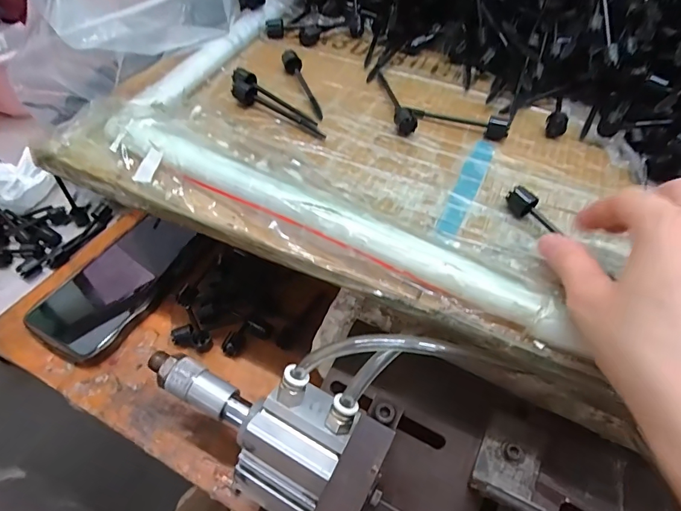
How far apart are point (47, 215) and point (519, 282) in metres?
0.438

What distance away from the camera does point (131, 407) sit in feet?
1.051

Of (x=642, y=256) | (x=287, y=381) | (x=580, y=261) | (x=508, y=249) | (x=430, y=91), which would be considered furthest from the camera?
(x=430, y=91)

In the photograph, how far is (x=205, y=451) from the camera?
1.001 ft

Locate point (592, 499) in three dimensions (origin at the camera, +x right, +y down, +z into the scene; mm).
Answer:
(150, 145, 252)

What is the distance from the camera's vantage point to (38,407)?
1070 mm

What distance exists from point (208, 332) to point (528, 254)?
246mm

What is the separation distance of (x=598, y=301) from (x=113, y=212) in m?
0.439

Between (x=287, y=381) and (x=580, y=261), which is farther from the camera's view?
(x=287, y=381)

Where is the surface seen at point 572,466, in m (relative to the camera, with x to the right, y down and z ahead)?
(0.141, 0.128, 0.258)

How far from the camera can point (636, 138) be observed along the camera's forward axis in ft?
1.029

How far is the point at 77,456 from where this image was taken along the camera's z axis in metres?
1.120

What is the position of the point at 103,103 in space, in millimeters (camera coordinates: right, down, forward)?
(-184, -118, 328)

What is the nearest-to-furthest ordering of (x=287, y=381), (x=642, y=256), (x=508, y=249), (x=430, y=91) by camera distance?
1. (x=642, y=256)
2. (x=287, y=381)
3. (x=508, y=249)
4. (x=430, y=91)

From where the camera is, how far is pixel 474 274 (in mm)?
222

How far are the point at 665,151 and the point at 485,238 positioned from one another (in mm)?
161

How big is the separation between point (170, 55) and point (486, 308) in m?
0.344

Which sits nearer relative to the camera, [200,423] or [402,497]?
[402,497]

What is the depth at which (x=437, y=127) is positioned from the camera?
33.4 cm

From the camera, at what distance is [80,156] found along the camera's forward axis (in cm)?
29.3

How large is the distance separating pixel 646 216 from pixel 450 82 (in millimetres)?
243

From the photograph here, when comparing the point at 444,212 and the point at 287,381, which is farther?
the point at 444,212

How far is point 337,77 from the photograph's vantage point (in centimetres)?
37.1
